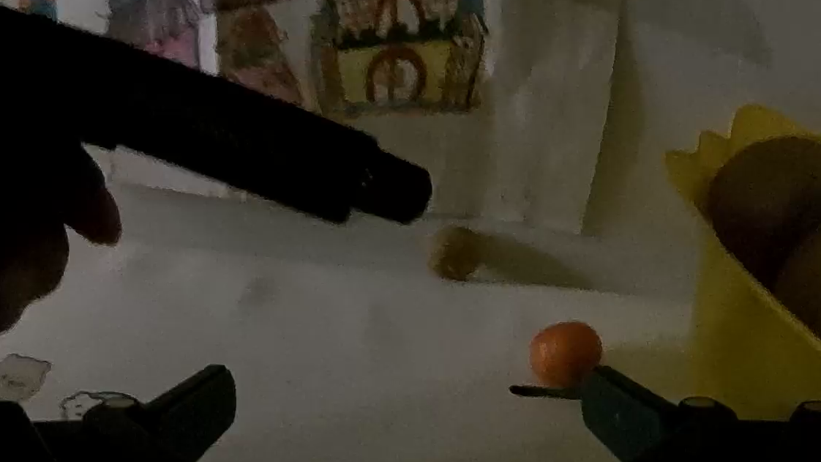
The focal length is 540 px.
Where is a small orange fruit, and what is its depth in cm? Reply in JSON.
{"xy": [566, 354], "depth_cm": 19.8}
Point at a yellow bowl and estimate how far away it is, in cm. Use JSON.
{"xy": [792, 354], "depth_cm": 9.6}
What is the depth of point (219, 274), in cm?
28.0
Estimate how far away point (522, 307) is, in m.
0.253
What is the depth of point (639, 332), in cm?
23.4
